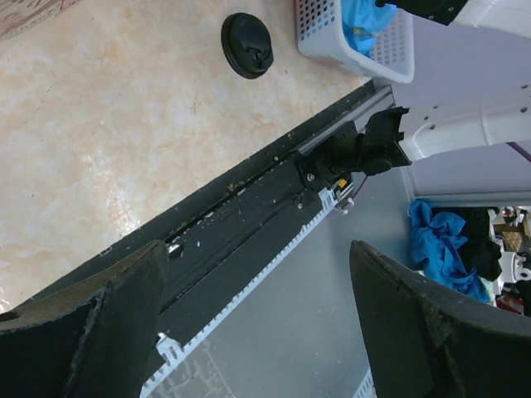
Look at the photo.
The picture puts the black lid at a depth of 48.6 cm.
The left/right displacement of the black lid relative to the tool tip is 1.7 cm left.
